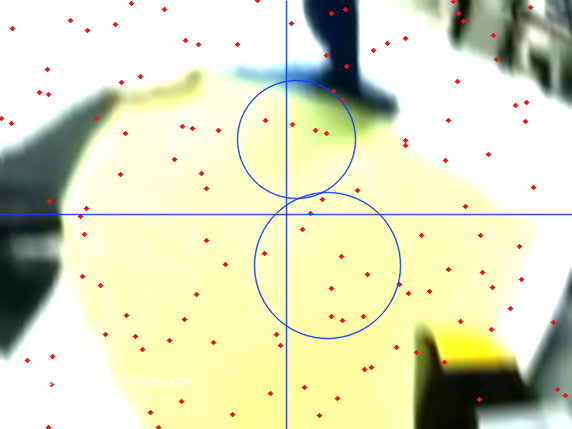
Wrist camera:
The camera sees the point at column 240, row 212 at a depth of 11.7 inches.
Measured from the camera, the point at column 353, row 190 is 13.2 inches away.
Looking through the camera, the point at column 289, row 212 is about 12.0 inches away.
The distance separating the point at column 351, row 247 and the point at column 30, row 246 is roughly 9.0 inches.
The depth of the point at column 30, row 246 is 9.3 inches.
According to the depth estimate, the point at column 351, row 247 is 11.4 inches from the camera.
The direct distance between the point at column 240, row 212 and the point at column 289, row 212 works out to 1.5 inches.
